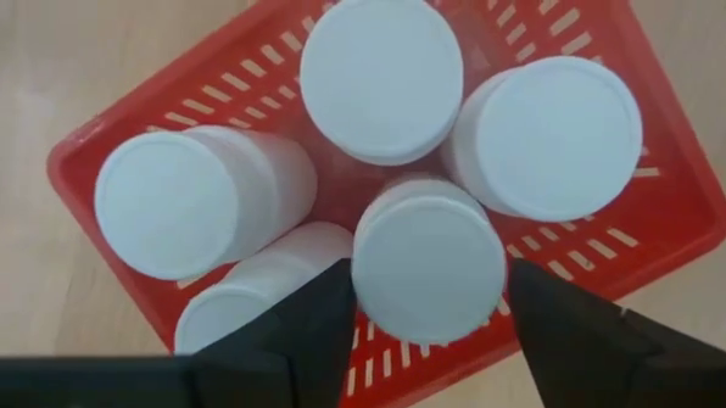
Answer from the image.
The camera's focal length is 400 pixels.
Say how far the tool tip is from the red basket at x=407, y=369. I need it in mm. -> 33 mm
